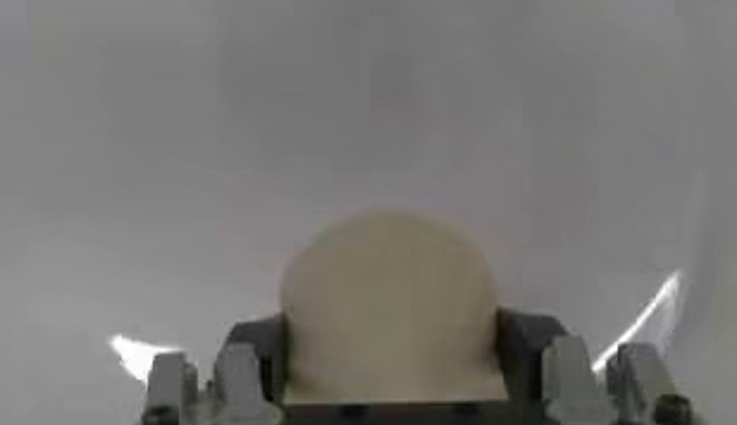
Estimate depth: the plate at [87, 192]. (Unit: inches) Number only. 11.4
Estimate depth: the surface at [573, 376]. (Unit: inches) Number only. 6.8
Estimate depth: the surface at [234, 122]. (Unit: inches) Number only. 11.6
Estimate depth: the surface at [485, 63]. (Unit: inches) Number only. 11.9
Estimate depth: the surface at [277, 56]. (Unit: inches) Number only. 11.6
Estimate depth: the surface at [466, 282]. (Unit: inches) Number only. 9.1
